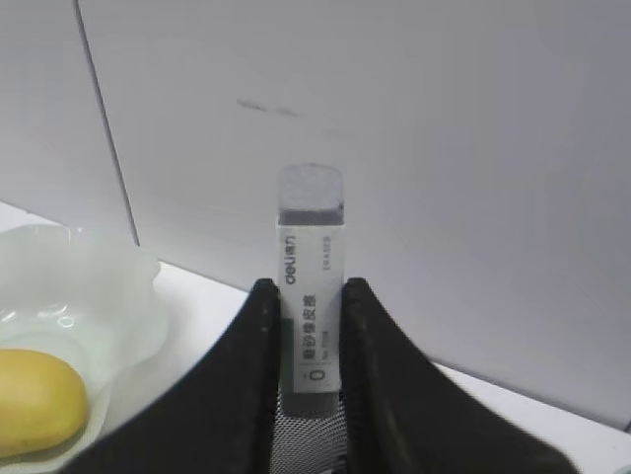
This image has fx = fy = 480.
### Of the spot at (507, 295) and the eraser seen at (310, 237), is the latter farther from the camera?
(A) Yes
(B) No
B

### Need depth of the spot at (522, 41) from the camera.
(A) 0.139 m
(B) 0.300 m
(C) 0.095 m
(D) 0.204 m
D

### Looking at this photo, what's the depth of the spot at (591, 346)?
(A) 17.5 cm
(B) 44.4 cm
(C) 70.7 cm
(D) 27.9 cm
D

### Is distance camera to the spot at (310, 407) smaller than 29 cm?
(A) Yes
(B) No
A

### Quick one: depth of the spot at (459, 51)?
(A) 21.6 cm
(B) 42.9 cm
A

